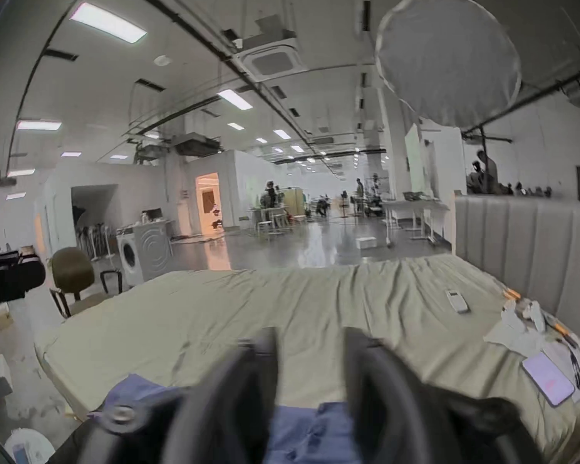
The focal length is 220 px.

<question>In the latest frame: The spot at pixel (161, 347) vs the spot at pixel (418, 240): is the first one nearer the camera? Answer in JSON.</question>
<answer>{"estimate": true}</answer>
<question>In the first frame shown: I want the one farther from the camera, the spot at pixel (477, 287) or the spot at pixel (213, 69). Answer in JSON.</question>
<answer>{"estimate": "spot at pixel (213, 69)"}</answer>
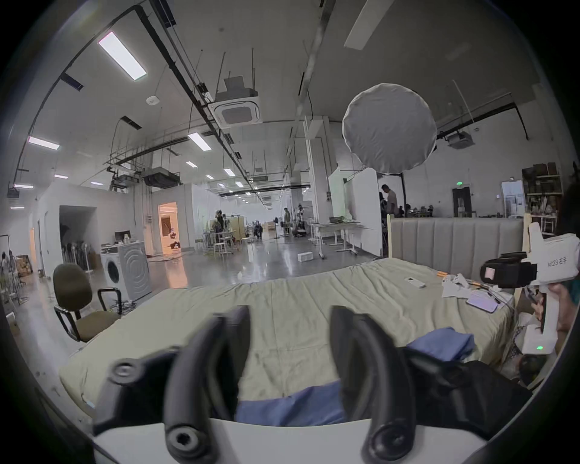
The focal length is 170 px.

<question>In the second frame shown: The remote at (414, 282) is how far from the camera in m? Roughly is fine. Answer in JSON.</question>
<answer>{"estimate_m": 0.8}</answer>
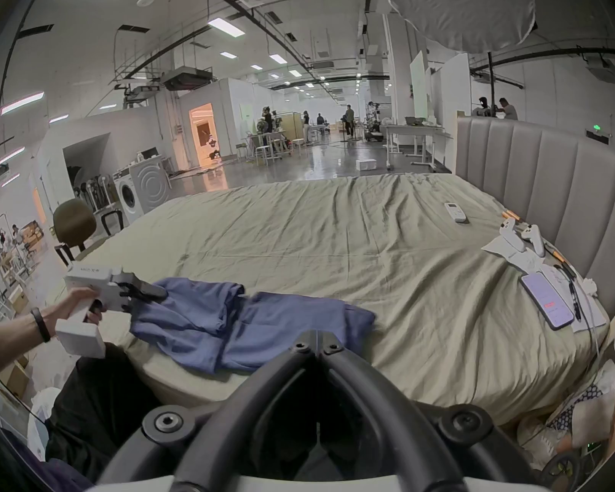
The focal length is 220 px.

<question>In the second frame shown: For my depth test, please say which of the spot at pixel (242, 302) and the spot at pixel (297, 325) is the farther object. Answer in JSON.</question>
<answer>{"estimate": "spot at pixel (242, 302)"}</answer>
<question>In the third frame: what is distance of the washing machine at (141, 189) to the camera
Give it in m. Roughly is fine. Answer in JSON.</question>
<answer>{"estimate_m": 2.2}</answer>
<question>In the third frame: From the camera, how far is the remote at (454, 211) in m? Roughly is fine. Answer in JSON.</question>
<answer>{"estimate_m": 0.6}</answer>
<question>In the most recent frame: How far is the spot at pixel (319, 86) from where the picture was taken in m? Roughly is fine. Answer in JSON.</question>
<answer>{"estimate_m": 6.2}</answer>
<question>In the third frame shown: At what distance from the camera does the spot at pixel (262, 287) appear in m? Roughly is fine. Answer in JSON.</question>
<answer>{"estimate_m": 0.5}</answer>
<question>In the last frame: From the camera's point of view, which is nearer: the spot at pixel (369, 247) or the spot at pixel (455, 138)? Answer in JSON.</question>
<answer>{"estimate": "spot at pixel (369, 247)"}</answer>
